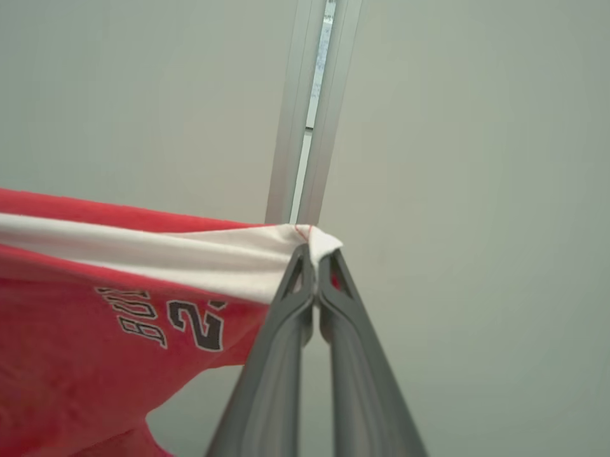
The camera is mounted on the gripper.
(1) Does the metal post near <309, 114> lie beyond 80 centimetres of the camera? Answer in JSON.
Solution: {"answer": false}
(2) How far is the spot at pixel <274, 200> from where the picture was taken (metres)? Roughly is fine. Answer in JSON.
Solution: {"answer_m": 0.46}
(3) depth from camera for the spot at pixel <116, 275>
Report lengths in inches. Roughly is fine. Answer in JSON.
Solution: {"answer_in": 5}
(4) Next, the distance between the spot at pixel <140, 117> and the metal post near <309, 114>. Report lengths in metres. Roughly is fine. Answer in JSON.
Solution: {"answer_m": 0.25}
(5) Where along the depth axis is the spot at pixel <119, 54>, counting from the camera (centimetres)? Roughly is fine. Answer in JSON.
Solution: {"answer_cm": 42}
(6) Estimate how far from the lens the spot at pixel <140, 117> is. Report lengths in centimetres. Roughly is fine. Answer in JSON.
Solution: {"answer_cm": 45}
